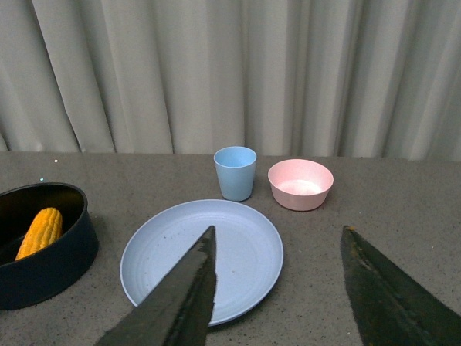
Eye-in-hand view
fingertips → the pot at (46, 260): 15.1 in.
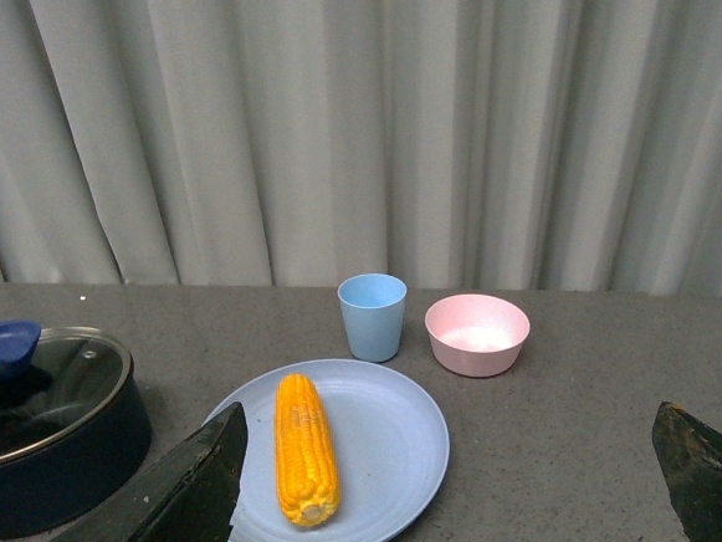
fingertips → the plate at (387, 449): 14.6 in.
